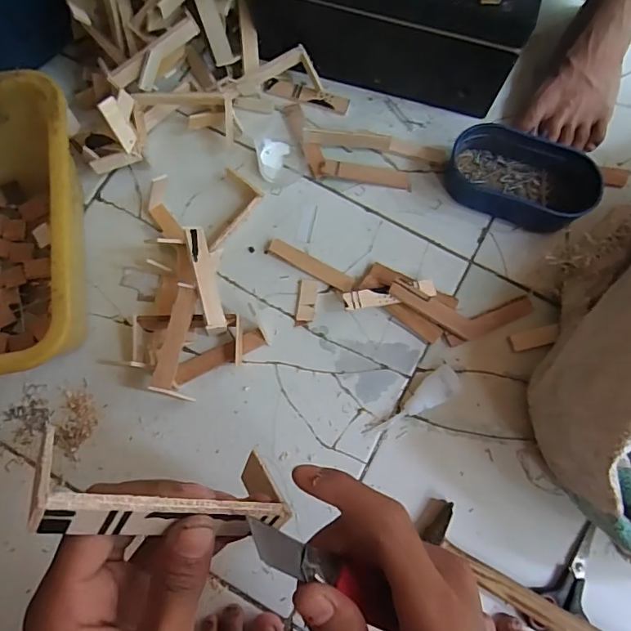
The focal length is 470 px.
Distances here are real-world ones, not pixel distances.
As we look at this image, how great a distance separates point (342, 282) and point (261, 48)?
0.29 metres

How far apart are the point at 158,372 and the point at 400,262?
27.1cm

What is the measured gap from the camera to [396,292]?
0.48 m

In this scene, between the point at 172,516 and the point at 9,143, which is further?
the point at 9,143

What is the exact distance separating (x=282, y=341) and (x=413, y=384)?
5.57 inches

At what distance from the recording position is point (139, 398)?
1.553ft

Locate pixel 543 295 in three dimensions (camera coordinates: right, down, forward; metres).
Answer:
(0.241, -0.021, 0.501)

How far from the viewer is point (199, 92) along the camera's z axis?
1.720ft

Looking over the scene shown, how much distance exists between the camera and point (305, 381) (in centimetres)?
48.5

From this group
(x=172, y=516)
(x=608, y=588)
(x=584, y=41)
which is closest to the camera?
(x=172, y=516)

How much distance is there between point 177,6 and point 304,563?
1.687 feet

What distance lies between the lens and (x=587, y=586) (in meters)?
0.43

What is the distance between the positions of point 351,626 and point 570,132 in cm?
54.9

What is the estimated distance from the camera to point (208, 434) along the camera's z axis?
0.47 metres

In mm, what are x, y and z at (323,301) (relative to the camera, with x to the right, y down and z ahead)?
(8, -15, 502)

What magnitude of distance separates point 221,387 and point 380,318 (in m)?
0.18

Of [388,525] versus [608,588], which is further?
[608,588]

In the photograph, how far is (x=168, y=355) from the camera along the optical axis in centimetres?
43.6

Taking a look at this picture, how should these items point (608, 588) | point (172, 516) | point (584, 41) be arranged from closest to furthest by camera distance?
point (172, 516) < point (608, 588) < point (584, 41)

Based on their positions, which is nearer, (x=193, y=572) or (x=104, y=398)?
(x=193, y=572)

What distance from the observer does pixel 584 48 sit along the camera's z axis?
0.51 m

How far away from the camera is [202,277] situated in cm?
45.1

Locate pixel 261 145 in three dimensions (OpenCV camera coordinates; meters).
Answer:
(-0.059, -0.187, 0.523)
